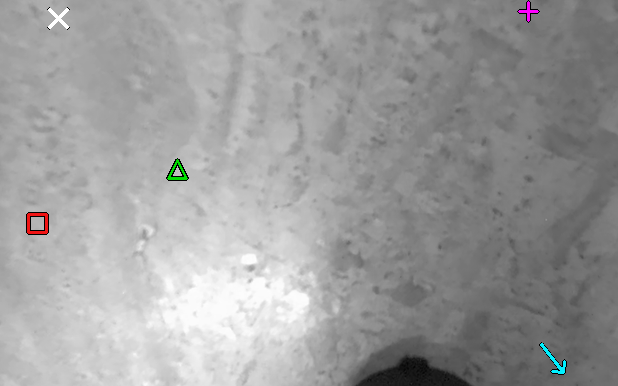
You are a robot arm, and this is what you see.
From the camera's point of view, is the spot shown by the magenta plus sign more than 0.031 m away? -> yes
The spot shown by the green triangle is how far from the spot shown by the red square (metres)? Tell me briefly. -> roughly 0.030 m
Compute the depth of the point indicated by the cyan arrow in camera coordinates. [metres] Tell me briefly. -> 0.085 m from the camera.
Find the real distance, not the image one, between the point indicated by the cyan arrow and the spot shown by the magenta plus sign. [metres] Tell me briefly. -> roughly 0.062 m
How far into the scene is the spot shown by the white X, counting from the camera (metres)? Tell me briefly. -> Around 0.085 m.
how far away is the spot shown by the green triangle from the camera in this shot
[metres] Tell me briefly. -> Close to 0.089 m.
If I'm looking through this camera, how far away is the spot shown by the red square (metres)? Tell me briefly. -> It's roughly 0.100 m from the lens.
